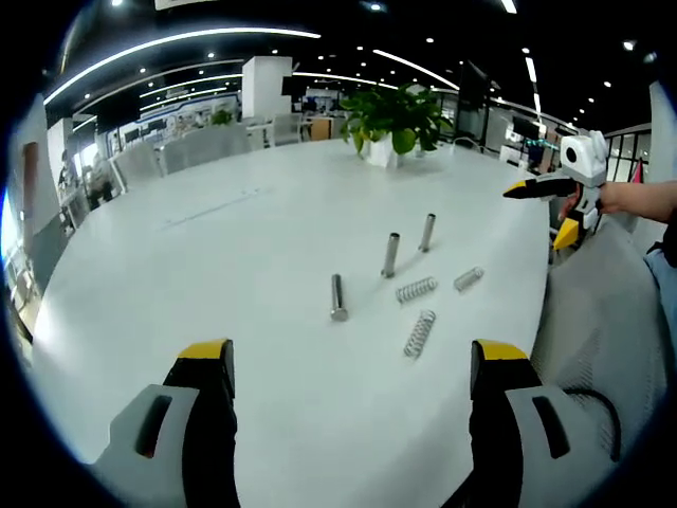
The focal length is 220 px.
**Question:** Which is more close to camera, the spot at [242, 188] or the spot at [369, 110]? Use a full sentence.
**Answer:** Of the spot at [242, 188] and the spot at [369, 110], the lower depth value goes to the spot at [242, 188].

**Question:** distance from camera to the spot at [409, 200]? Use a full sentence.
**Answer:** The picture puts the spot at [409, 200] at a depth of 47.4 cm.

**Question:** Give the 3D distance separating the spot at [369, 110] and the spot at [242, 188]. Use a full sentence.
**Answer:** As the crow flies, the spot at [369, 110] to the spot at [242, 188] is 43.5 cm.

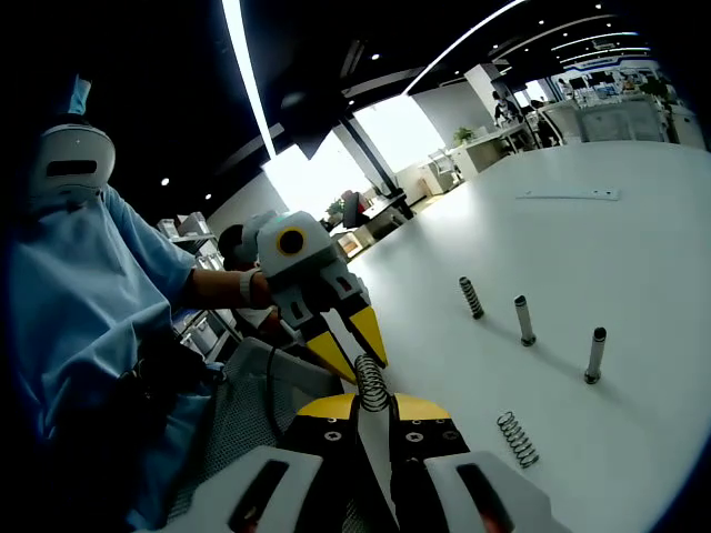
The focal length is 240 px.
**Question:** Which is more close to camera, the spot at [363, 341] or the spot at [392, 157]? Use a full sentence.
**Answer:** Of the spot at [363, 341] and the spot at [392, 157], the lower depth value goes to the spot at [363, 341].

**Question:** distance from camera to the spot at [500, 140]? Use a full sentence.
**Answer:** The picture puts the spot at [500, 140] at a depth of 297.3 cm.

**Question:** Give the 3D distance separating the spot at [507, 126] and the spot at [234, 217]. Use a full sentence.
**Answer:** As the crow flies, the spot at [507, 126] to the spot at [234, 217] is 541.4 cm.

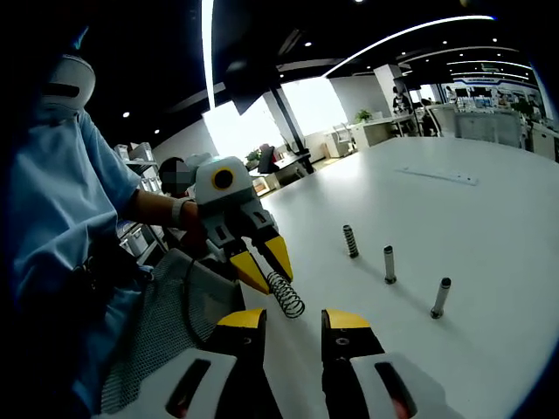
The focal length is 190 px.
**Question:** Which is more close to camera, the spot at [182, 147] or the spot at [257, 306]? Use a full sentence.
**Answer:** Of the spot at [182, 147] and the spot at [257, 306], the lower depth value goes to the spot at [257, 306].

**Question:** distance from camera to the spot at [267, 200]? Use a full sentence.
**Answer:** The picture puts the spot at [267, 200] at a depth of 81.0 cm.

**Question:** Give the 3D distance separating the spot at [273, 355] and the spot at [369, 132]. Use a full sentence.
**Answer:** As the crow flies, the spot at [273, 355] to the spot at [369, 132] is 404.8 cm.

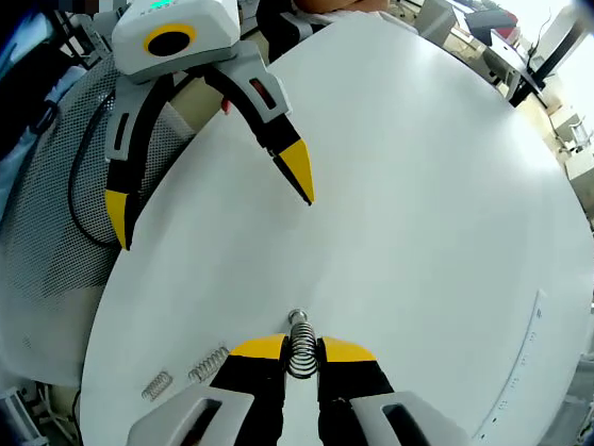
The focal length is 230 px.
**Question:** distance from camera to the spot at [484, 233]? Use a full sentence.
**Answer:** The picture puts the spot at [484, 233] at a depth of 22.2 cm.

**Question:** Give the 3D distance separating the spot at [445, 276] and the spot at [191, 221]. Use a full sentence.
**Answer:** As the crow flies, the spot at [445, 276] to the spot at [191, 221] is 28.1 cm.

